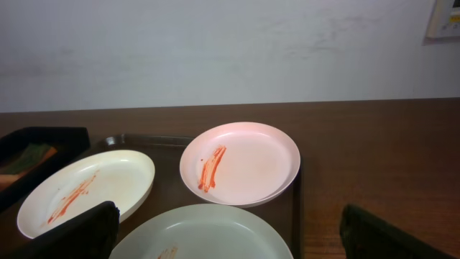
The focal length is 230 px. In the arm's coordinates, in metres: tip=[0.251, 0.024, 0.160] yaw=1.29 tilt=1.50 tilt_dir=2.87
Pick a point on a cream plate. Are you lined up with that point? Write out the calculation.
Cream plate: at (111, 176)
Where the gripper would land if lowered vertically: below the picture
Gap right in the picture: about -0.223 m
Gap up in the picture: about 0.245 m
Picture right, in the arm's axes = (cos(yaw), sin(yaw)) = (cos(1.29), sin(1.29)) = (0.277, 0.961)
Picture up, in the arm's axes = (-sin(yaw), cos(yaw)) = (-0.961, 0.277)
Move = gap right * picture right + gap up * picture up = -0.223 * (0.277, 0.961) + 0.245 * (-0.961, 0.277) = (-0.297, -0.146) m
New position = tip + move = (0.251, 0.024) + (-0.297, -0.146) = (-0.046, -0.122) m
Distance to move = sqrt((-0.297)^2 + (-0.146)^2) = 0.331 m
Lined up (within 0.02 m)? 0.331 >= 0.02, so no
